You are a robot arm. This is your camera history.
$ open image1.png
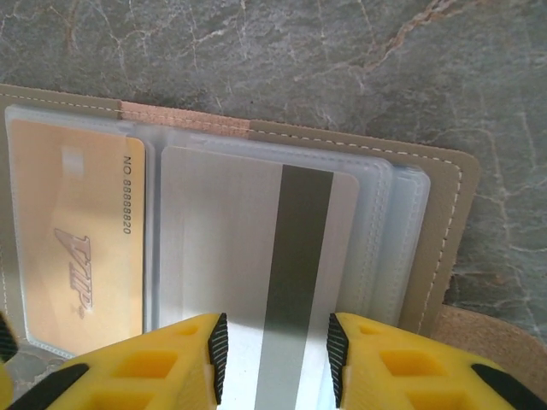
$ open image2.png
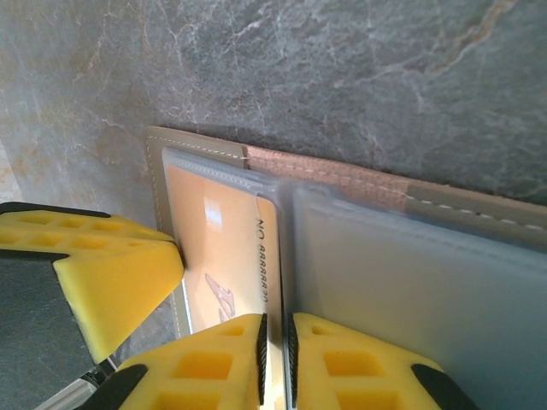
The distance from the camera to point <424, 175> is 6.1 cm.
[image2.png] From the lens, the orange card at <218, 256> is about 11.1 cm away.
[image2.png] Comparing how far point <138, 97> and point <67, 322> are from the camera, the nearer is point <67, 322>.
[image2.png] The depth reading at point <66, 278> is 9.2 cm.
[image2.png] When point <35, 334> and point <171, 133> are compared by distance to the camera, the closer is point <35, 334>.
